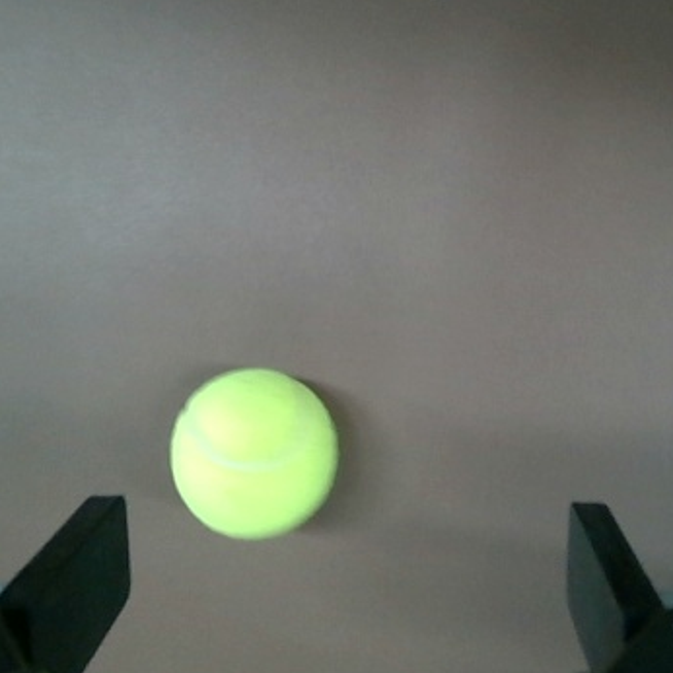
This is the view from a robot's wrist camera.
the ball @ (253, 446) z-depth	31.3 cm
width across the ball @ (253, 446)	7.1 cm
